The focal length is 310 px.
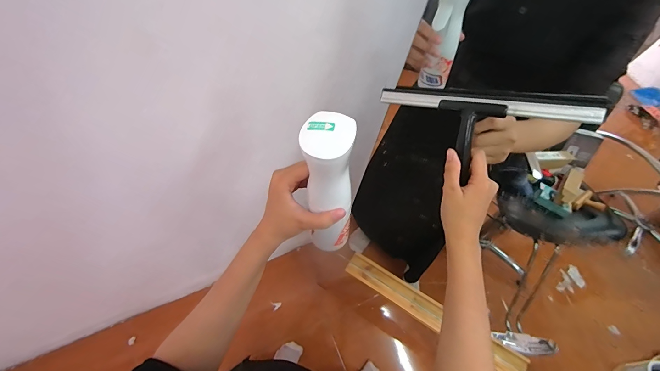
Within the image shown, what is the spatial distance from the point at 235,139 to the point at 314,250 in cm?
103.6

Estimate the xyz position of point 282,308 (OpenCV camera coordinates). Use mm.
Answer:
(-222, 580, 1478)

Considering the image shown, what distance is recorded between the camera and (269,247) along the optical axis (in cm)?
38.6

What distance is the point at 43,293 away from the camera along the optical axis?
2.496ft

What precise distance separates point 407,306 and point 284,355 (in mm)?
682

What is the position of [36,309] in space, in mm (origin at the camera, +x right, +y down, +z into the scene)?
(-759, 321, 808)

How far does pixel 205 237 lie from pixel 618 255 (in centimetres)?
235.6

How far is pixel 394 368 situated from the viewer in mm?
1351

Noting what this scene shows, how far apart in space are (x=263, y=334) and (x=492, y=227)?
1.27 m

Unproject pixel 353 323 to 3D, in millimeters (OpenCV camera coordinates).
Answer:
(111, 651, 1473)

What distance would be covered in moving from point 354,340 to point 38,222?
125.8 centimetres

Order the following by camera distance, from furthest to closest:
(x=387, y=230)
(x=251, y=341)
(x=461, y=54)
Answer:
(x=387, y=230) → (x=251, y=341) → (x=461, y=54)

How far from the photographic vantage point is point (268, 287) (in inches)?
58.47

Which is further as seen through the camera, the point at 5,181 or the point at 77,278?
the point at 77,278

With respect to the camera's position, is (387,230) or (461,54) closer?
(461,54)

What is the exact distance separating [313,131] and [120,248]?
0.77 meters

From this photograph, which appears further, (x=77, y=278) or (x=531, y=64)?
(x=77, y=278)

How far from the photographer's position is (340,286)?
1545 millimetres

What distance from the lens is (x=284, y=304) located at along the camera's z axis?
1.49m

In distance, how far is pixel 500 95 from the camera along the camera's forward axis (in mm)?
370

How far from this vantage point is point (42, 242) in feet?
2.04

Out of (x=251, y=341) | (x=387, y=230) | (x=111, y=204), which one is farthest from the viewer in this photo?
(x=387, y=230)

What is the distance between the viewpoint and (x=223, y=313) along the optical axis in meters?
0.39
